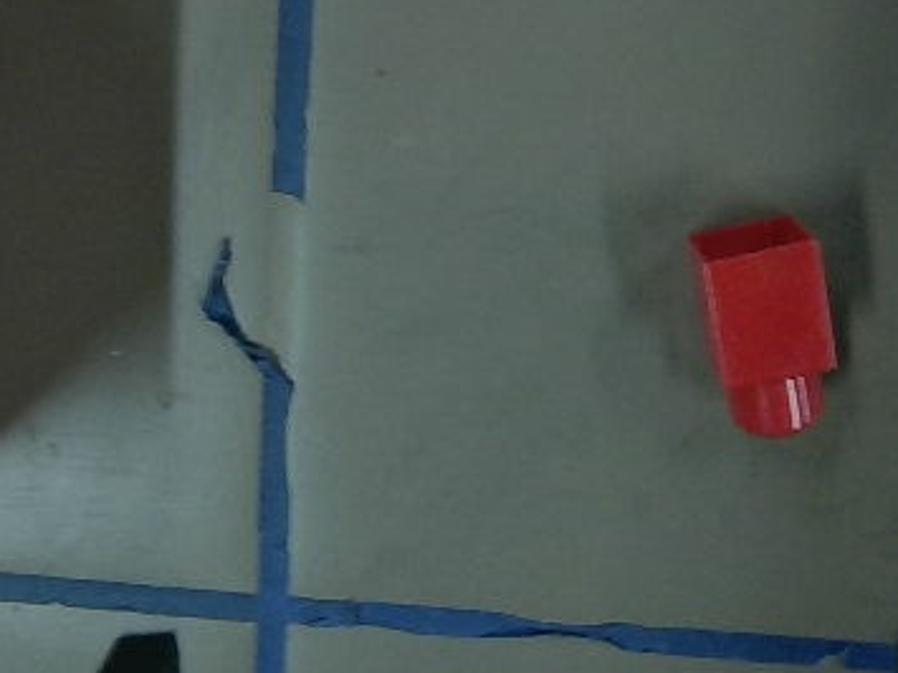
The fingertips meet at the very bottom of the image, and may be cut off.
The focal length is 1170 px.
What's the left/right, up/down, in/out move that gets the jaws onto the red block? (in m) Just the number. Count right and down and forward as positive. +0.074, -0.019, +0.156
